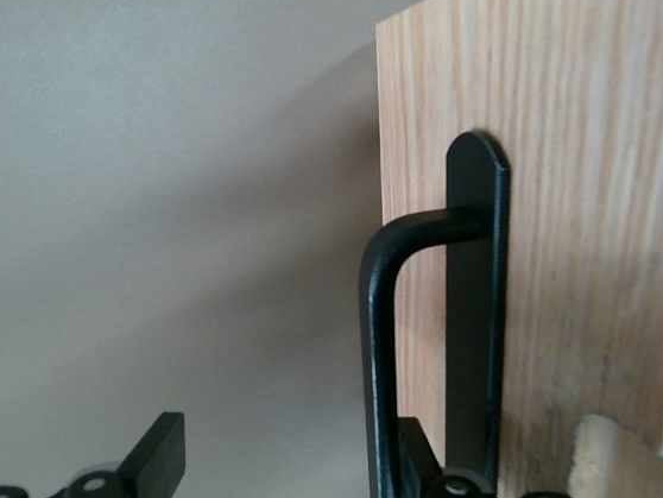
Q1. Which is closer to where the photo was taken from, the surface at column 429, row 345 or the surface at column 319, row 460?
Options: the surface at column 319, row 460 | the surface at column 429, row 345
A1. the surface at column 429, row 345

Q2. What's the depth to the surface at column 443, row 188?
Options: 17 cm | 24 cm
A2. 17 cm

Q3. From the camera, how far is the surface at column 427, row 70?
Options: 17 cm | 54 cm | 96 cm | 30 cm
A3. 17 cm

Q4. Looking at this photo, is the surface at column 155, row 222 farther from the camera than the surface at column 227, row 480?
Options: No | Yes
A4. No

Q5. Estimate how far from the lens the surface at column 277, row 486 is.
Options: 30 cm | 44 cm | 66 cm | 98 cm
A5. 44 cm

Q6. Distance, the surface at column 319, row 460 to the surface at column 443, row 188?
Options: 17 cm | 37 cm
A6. 37 cm

